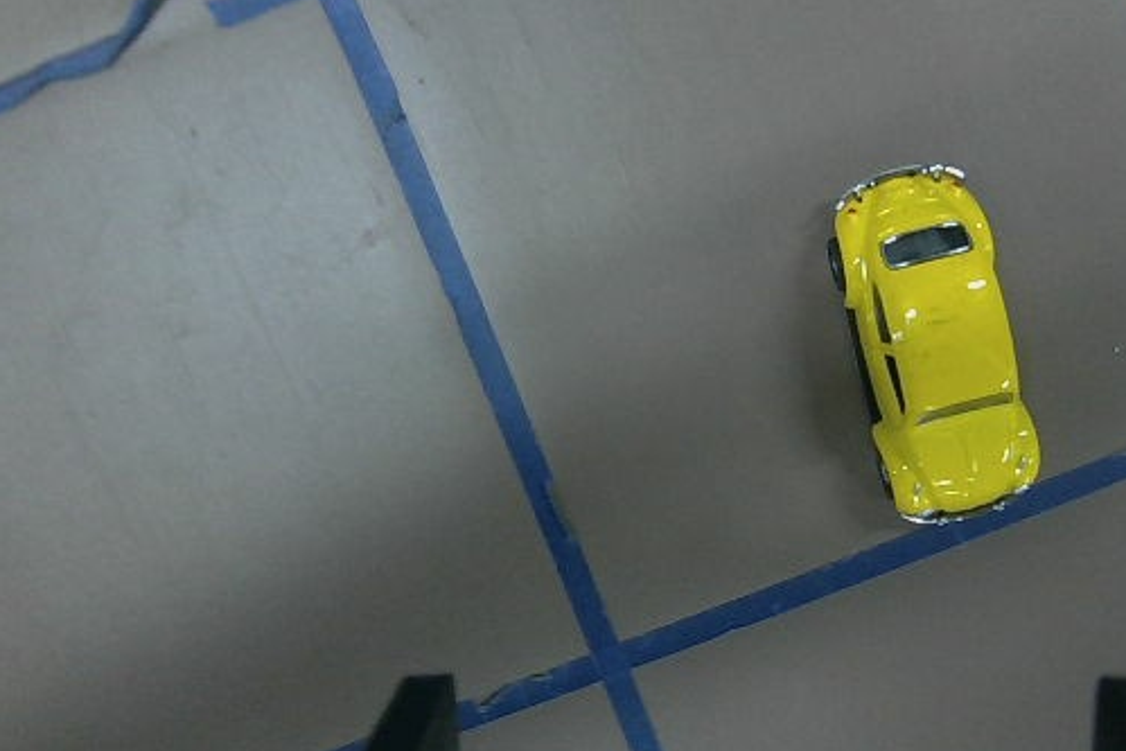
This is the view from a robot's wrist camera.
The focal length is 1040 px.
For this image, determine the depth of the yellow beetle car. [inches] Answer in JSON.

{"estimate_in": 11.6}

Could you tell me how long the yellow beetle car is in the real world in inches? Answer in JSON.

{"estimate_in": 4.0}

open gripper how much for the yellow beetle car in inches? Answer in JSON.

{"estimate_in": 1.7}

